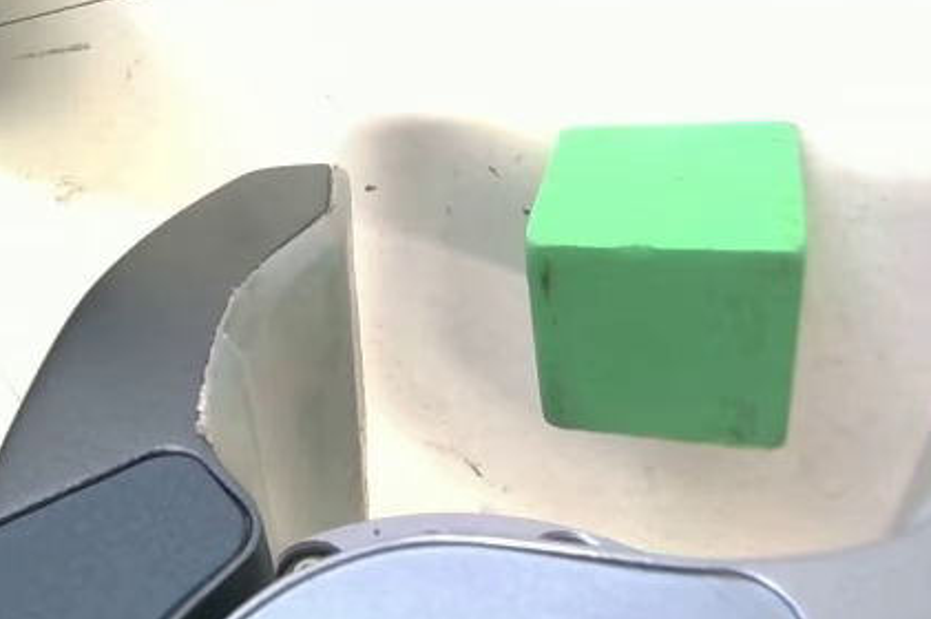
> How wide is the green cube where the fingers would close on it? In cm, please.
For the green cube, the width is 3.9 centimetres.
